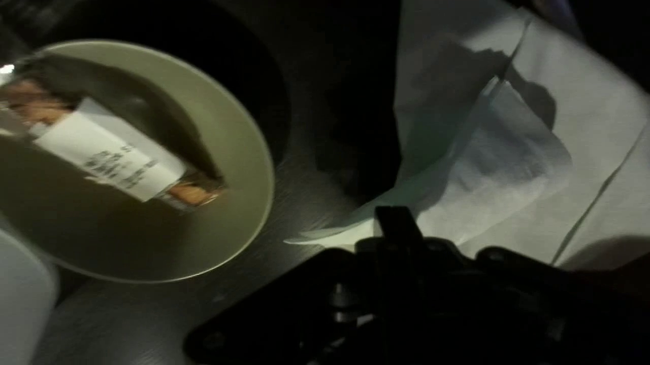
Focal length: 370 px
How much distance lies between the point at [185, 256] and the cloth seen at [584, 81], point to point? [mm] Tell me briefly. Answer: Straight line: 321 mm.
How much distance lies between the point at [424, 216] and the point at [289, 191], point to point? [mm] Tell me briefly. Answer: Straight line: 149 mm.
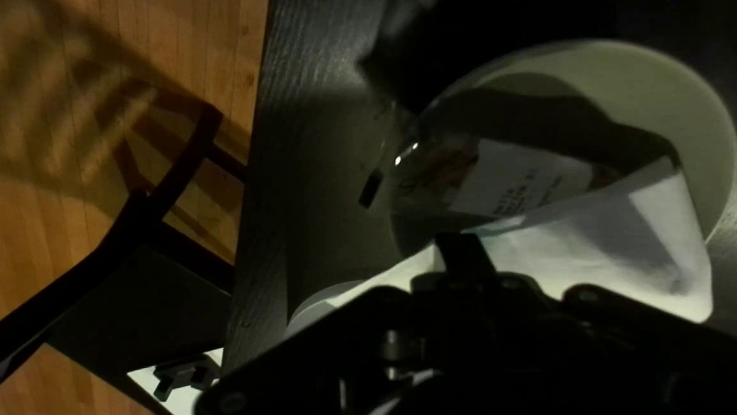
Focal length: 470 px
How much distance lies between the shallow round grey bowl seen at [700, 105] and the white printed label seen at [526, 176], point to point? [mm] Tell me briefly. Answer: Straight line: 73 mm.
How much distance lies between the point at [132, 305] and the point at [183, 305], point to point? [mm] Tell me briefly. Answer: Straight line: 99 mm.
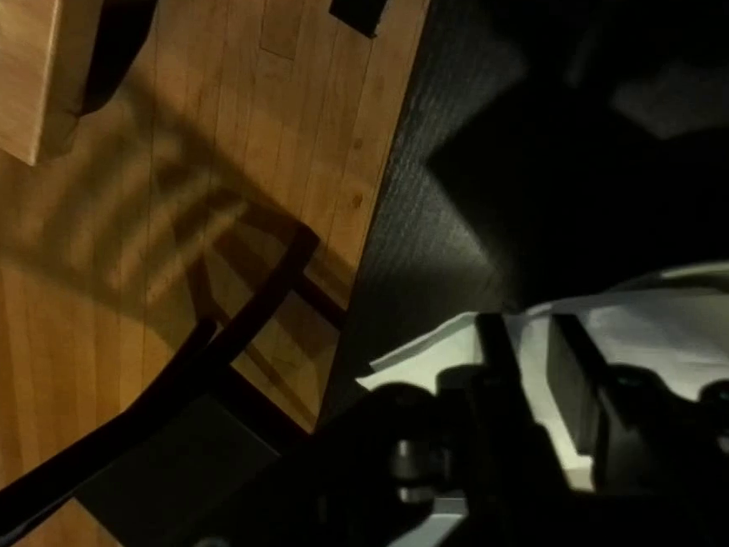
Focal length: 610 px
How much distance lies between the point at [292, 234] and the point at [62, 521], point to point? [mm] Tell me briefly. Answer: Straight line: 1507 mm.
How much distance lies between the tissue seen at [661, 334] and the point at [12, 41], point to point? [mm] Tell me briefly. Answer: Straight line: 327 mm.
